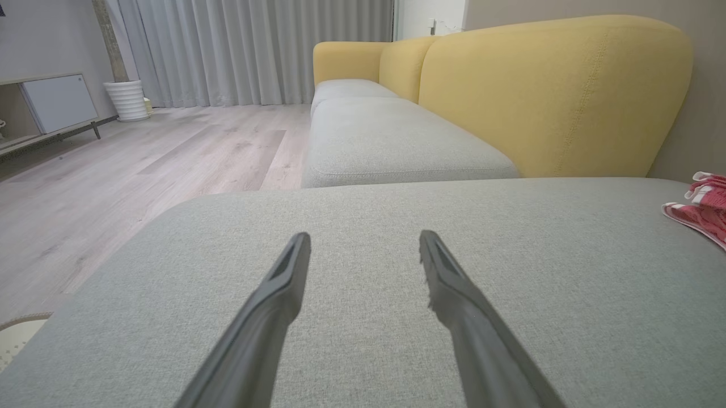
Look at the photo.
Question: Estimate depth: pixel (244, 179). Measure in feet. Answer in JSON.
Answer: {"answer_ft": 4.8}

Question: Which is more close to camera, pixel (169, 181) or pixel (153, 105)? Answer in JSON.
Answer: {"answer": "pixel (169, 181)"}

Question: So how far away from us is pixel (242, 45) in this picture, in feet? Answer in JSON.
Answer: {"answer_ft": 10.5}

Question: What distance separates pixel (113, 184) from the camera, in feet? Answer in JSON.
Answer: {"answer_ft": 4.6}

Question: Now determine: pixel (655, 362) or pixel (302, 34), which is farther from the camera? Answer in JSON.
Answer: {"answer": "pixel (302, 34)"}

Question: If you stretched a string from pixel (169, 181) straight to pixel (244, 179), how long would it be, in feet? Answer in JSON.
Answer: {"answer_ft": 1.3}

